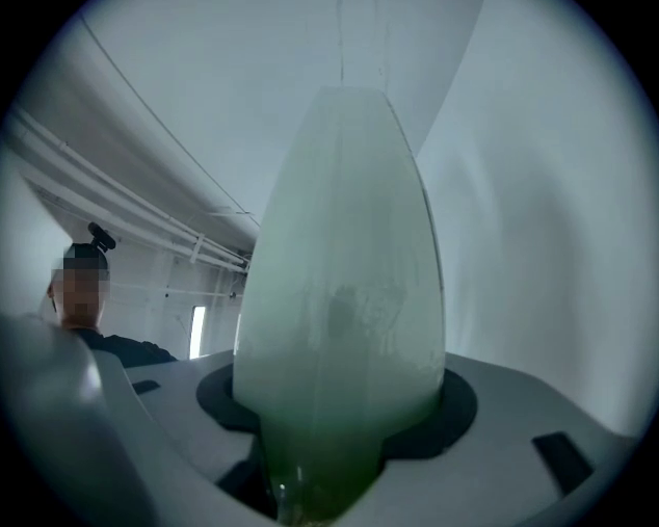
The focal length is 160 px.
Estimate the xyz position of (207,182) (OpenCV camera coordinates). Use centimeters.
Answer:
(-109.1, -72.5, 109.8)

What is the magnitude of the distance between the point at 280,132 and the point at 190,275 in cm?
304.2

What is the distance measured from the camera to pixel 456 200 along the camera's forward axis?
0.256m

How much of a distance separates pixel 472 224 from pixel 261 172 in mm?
1165

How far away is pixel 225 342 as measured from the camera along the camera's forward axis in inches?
128.36

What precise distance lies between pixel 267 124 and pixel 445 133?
75.0 centimetres

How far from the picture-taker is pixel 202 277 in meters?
2.631

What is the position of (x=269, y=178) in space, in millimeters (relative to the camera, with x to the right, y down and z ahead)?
(-427, -610, 1001)

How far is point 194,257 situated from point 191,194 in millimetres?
743

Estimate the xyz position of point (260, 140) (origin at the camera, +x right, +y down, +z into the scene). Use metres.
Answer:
(-0.374, -0.666, 0.681)

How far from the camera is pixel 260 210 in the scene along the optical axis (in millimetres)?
1531

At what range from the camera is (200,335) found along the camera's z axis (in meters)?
1.782

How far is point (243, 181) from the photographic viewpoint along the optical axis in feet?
3.463

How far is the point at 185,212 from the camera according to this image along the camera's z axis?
5.598 ft

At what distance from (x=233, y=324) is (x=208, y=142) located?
4.131 metres

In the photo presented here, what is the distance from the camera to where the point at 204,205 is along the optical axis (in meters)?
1.592

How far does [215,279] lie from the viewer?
298.3cm

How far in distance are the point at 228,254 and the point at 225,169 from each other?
5.481ft
